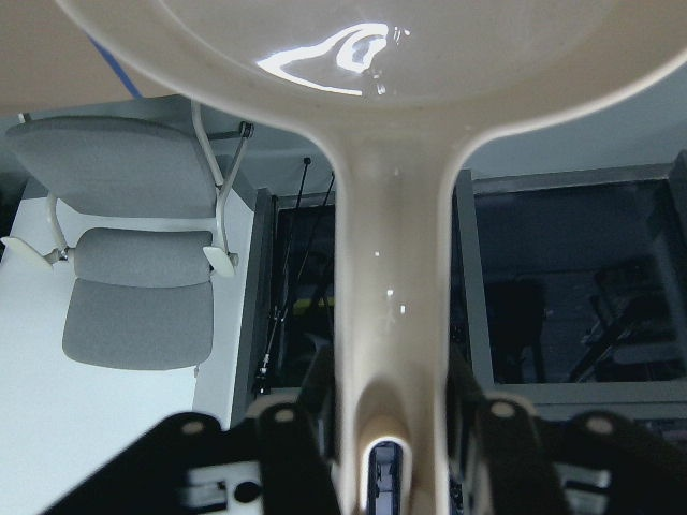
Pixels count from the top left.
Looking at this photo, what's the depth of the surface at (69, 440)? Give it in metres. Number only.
1.4

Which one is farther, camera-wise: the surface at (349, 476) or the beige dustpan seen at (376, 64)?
beige dustpan seen at (376, 64)

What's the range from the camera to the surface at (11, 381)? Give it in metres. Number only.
1.5

